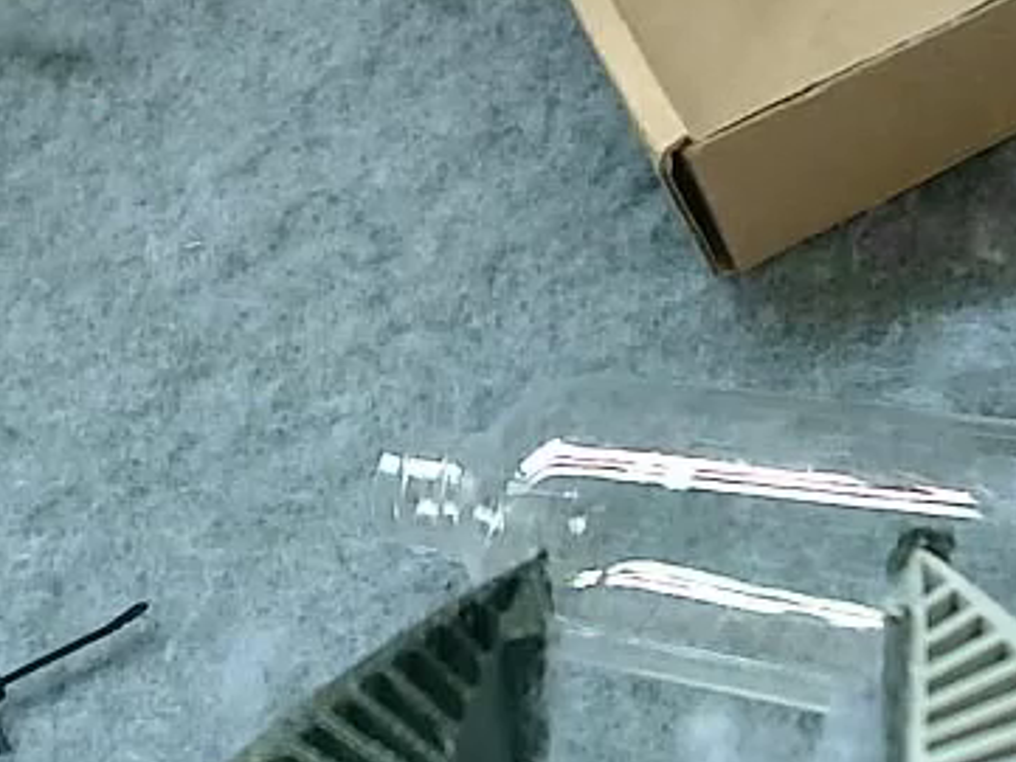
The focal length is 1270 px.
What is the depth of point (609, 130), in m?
0.226
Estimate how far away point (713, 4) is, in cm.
22.6
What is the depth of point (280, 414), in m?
0.229
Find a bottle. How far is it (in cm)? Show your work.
Position in the image: (716, 527)
Edges: (764, 698), (807, 400)
Size in pixels = sqrt((807 - 764)**2 + (698 - 400)**2) = 301 px
Physical size ~ 4.6 cm
Depth = focal length * physical size / size in pixels = 1270 * 4.6 / 301 = 19.4 cm
